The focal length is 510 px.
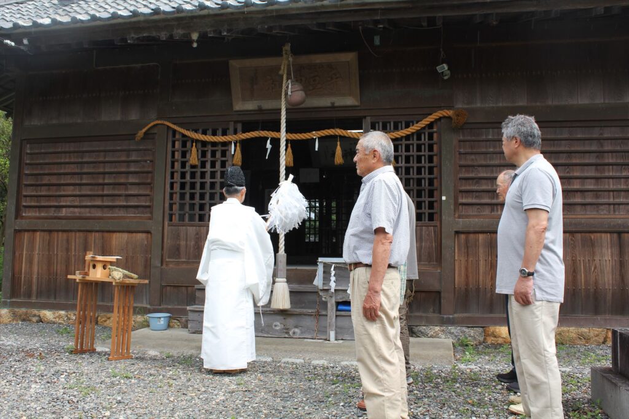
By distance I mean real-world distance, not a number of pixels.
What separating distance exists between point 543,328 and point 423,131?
3.87 meters

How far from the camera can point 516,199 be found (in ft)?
9.54

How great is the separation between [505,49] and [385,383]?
4779mm

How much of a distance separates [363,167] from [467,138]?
3.47 m

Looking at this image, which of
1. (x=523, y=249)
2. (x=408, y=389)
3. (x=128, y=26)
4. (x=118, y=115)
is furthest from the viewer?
(x=118, y=115)

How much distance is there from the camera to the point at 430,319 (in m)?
5.99

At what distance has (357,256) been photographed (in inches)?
115

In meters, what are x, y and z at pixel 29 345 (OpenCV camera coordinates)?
(-3.20, 1.53, 5.71)

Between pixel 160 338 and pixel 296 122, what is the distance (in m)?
3.38

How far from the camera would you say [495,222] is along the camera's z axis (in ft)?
19.5

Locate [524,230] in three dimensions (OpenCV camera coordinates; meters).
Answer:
(1.18, 0.12, 2.84)

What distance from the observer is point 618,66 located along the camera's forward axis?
19.4ft

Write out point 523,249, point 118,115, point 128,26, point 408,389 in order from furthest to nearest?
point 118,115 > point 128,26 > point 408,389 > point 523,249

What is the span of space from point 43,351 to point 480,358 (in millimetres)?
4599

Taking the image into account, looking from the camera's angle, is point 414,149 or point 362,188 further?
point 414,149

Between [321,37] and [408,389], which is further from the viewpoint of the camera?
[321,37]

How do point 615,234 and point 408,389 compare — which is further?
point 615,234

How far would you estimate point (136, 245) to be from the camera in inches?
266

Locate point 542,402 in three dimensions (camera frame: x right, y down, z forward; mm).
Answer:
(1202, 1019, 2682)

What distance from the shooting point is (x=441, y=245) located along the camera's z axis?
19.7ft

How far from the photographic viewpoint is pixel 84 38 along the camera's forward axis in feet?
19.7

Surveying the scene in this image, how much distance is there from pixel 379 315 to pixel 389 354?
8.7 inches

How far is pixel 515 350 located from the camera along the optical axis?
3.29 m
